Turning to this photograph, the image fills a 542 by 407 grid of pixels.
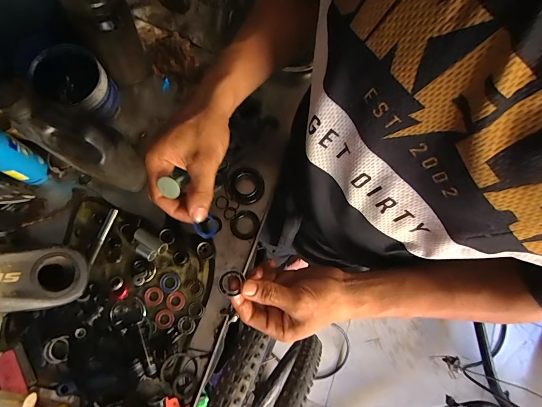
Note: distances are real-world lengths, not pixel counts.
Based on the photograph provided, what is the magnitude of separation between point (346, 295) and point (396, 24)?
0.258m

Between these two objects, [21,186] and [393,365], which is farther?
[393,365]

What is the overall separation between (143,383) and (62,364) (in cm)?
11.8

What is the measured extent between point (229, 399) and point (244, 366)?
66 mm

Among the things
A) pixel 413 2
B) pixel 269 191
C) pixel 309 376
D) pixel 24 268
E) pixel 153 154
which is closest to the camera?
pixel 413 2

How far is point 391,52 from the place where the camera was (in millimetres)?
210

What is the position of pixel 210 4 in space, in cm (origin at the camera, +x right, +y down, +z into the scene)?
(-12.0, -39.2, 62.3)

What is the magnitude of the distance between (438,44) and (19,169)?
551 millimetres

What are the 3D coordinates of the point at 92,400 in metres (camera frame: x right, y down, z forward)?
(-0.241, 0.267, 0.433)

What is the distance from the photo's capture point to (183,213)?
33.3 centimetres

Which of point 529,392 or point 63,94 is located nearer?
point 63,94

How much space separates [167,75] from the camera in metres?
0.582

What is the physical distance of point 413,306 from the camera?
0.360 m

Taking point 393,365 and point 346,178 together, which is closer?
point 346,178

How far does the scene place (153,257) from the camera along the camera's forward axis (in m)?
0.500

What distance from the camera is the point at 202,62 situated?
23.49 inches

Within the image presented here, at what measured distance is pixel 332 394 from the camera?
4.196 ft

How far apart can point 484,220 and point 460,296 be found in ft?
0.537

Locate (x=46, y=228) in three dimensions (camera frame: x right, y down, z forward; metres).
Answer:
(-0.354, 0.040, 0.502)

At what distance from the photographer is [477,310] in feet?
1.174

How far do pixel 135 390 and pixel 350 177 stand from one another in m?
0.423

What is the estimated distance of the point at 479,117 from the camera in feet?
0.614

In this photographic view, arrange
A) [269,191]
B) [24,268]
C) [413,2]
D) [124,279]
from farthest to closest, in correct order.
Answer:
1. [269,191]
2. [124,279]
3. [24,268]
4. [413,2]
